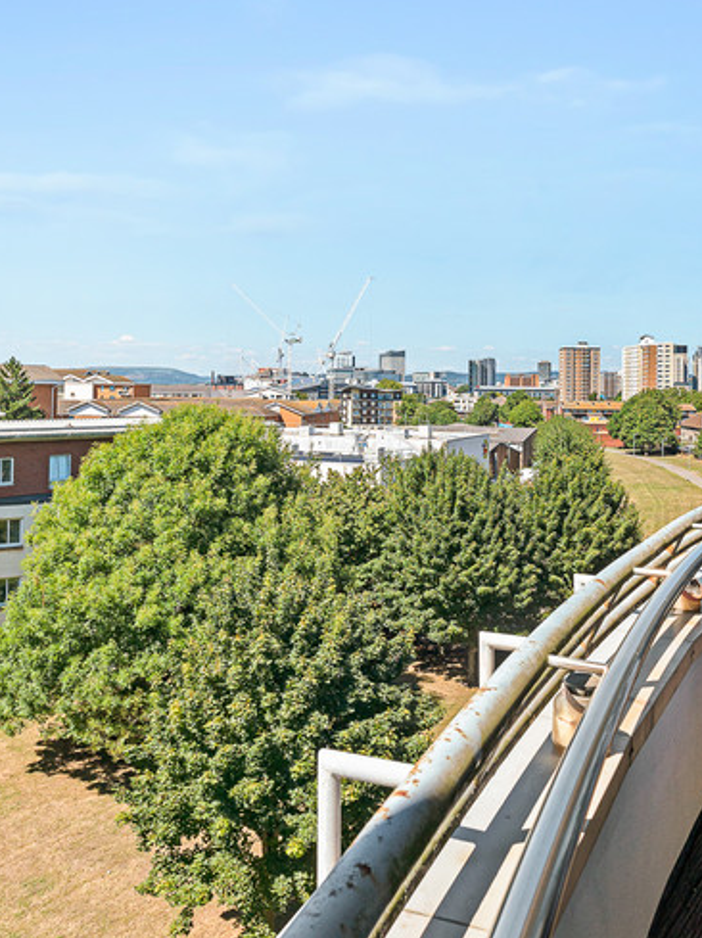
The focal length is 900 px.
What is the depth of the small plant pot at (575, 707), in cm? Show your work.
Endpoints: (585, 672), (555, 746)
True span ~ 22.0 cm
Span in the image = sqrt((585 - 555)**2 + (746 - 672)**2) = 80 px
Distance from the camera = focal length * true span / span in the image = 900 * 22.0 / 80 = 247.5 cm
